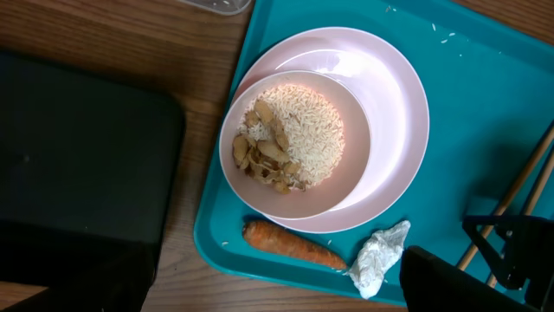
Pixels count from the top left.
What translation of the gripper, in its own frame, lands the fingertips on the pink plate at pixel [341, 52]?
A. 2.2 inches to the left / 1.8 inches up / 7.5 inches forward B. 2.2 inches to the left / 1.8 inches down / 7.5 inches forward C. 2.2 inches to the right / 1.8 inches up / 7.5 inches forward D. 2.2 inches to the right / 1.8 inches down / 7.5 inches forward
C.
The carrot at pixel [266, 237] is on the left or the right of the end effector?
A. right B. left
B.
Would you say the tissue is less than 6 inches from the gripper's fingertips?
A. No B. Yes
A.
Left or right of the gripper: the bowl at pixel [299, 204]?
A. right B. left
A.
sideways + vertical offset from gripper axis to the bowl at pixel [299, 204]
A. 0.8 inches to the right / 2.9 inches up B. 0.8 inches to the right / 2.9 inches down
B.
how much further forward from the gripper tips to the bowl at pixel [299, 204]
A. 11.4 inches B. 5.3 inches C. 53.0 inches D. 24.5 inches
B.
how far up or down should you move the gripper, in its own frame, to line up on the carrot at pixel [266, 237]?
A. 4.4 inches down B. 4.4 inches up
A.
